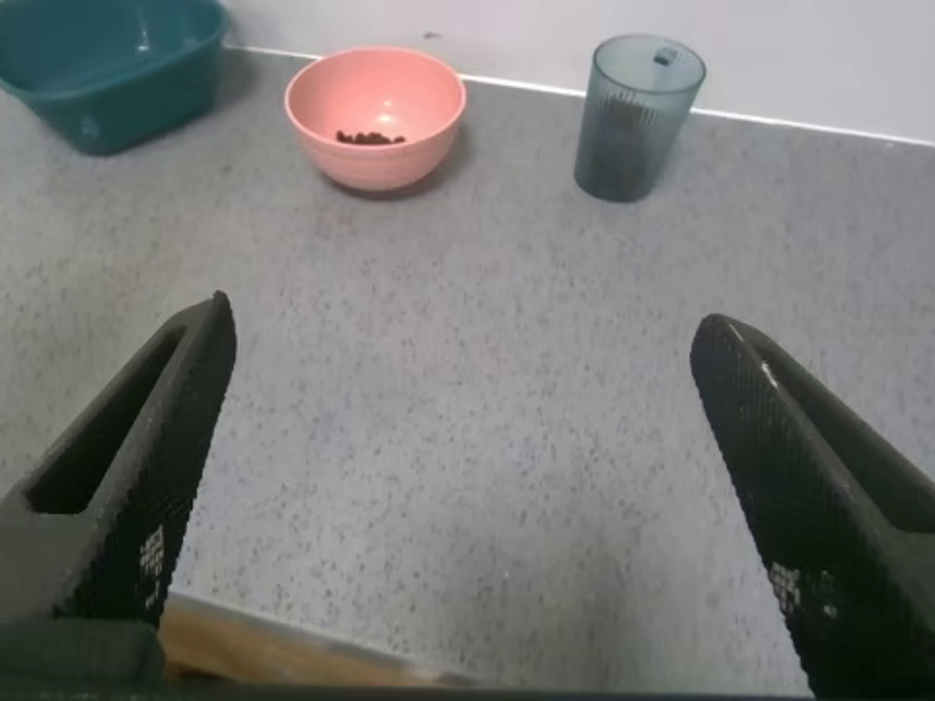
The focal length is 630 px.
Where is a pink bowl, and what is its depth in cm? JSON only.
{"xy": [374, 117], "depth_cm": 58.4}
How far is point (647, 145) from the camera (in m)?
0.495
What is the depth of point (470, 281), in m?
0.493
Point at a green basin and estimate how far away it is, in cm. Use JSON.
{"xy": [100, 63], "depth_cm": 65.8}
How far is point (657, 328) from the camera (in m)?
0.464
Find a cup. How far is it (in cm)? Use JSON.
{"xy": [637, 117], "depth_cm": 47.5}
